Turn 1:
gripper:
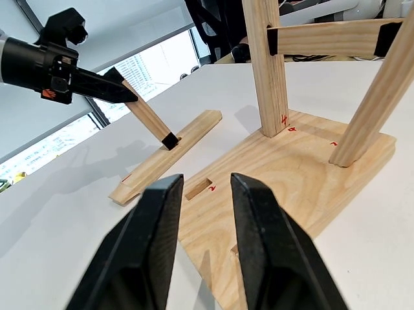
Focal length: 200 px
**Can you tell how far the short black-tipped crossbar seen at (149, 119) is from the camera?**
~0.291 metres

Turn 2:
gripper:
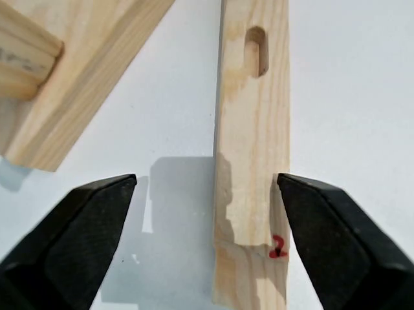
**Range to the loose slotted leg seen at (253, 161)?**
~0.098 metres

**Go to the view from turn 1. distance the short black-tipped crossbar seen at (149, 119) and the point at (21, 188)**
~0.373 metres

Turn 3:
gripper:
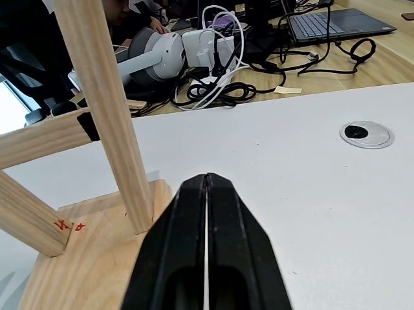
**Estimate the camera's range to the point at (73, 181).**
~0.318 metres

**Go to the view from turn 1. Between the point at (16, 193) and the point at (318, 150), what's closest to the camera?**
the point at (318, 150)

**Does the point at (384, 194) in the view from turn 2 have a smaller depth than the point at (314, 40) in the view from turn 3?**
yes

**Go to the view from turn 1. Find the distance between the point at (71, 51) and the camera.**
~0.224 metres

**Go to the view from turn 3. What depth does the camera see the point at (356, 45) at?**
~0.422 metres

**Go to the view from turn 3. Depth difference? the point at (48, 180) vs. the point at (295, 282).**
~0.175 metres

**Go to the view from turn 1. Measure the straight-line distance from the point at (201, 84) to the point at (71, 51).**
~0.377 metres

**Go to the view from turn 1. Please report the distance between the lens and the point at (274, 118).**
~0.249 metres

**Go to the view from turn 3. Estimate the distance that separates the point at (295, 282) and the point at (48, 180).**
~0.389 metres

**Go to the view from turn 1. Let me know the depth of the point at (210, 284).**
~0.154 metres

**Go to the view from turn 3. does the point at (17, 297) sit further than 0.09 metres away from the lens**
yes

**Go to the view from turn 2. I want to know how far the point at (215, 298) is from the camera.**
~0.103 metres

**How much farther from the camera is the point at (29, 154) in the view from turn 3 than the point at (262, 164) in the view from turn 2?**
0.049 metres

